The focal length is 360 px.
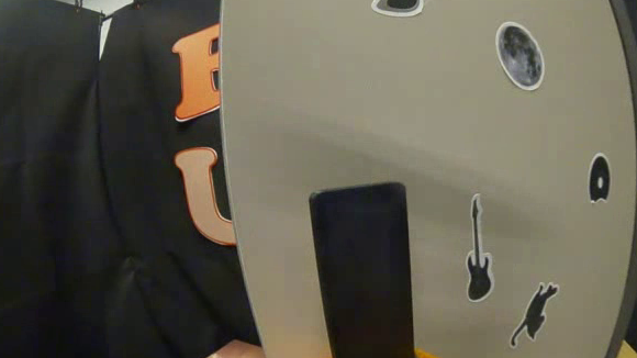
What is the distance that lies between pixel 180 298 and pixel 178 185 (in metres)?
0.370

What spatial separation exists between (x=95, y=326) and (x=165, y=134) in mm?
658

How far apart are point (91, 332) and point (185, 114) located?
0.749m

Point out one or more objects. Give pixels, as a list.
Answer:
- guitar [476,259]
- shoe cabinet door [372,130]
- small cat [535,312]
- black upright handle [364,315]
- moon [521,56]

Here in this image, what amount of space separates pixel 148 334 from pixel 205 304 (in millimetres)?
232

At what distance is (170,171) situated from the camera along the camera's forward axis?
3.143 feet

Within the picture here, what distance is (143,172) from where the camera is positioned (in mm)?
979

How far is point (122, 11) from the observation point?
1093mm

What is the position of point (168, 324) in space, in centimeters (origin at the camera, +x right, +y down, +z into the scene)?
(-47.6, 48.4, 94.7)

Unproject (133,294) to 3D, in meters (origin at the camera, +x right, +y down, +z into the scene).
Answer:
(-0.568, 0.371, 0.924)

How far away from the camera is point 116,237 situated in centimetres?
95.3

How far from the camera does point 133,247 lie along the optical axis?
0.973m

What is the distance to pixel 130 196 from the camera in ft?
3.229

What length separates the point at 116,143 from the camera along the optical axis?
1002 mm

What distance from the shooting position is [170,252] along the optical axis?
95.9cm
